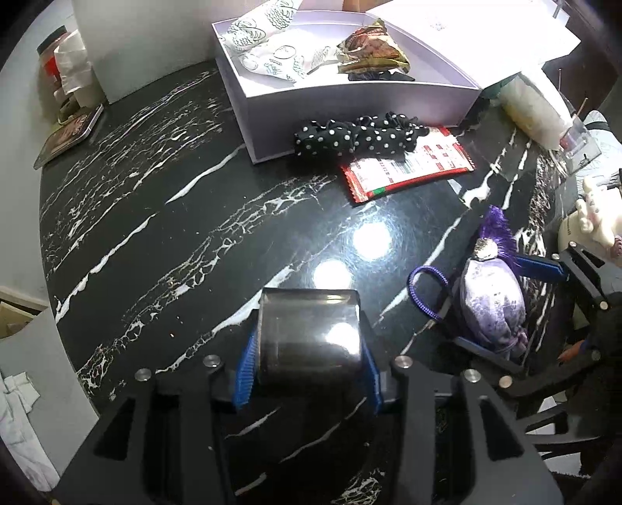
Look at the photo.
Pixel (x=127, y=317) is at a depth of 12 cm.
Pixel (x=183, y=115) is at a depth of 18 cm.
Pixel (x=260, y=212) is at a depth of 15 cm.
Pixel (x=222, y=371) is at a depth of 7 cm.
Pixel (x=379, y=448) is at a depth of 10 cm.
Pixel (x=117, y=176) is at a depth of 16 cm.
